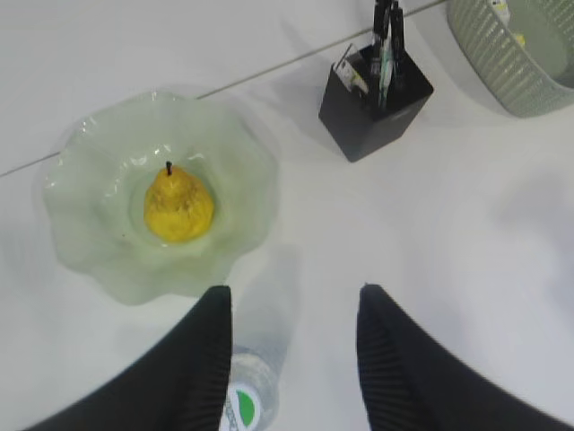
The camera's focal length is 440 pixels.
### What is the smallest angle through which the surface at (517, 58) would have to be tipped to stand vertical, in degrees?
4 deg

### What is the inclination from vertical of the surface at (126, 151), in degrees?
47 deg

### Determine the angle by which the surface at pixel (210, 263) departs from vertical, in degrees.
85 deg

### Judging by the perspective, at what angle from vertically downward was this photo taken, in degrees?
15 deg

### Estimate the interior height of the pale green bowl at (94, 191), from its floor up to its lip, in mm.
45 millimetres

